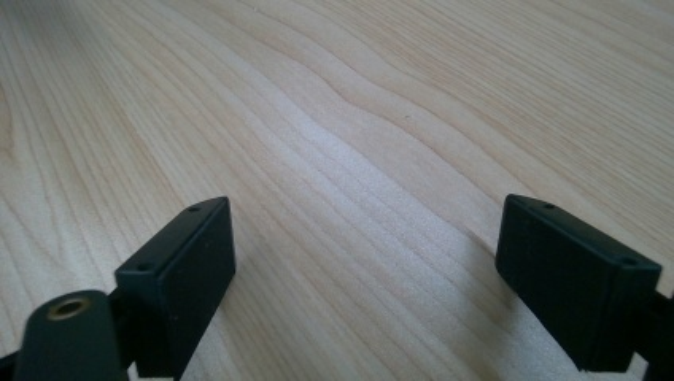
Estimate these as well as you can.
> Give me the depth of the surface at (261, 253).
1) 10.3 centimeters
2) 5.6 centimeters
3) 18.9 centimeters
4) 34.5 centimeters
1) 10.3 centimeters
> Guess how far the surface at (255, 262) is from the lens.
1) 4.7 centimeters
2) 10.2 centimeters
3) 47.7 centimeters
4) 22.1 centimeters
2) 10.2 centimeters
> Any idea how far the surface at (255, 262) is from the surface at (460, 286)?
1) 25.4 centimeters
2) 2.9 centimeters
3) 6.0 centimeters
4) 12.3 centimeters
3) 6.0 centimeters
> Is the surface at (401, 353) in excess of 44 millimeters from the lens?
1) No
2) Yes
2) Yes
